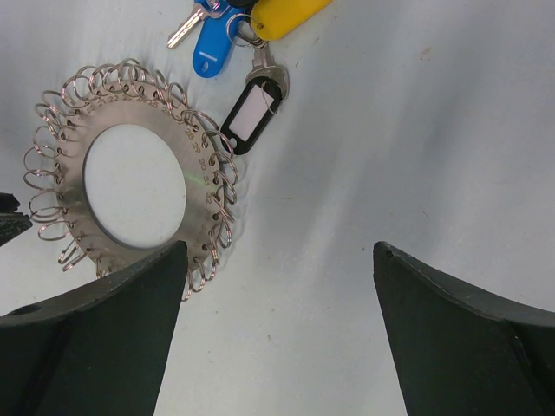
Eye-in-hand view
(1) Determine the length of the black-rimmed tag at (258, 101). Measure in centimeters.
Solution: 4.2
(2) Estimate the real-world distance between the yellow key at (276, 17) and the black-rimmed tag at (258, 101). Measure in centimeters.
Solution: 4.3
